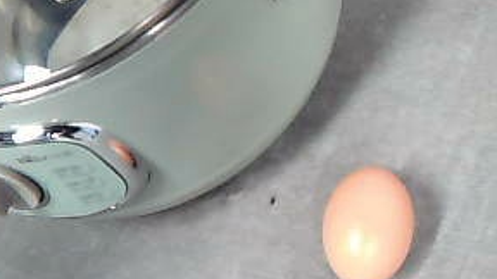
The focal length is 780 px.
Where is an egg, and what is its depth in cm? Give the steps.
Location: (371, 214)
Edges: (323, 228), (413, 228)
Apparent size = 413 - 323 = 90 px
Physical size ≈ 4.1 cm
Distance from the camera = focal length * physical size / apparent size = 780 * 4.1 / 90 = 35.5 cm
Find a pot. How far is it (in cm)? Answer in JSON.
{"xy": [87, 18], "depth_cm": 45.5}
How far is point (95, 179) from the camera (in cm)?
34.5
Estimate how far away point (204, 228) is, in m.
0.415
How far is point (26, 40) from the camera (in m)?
0.446
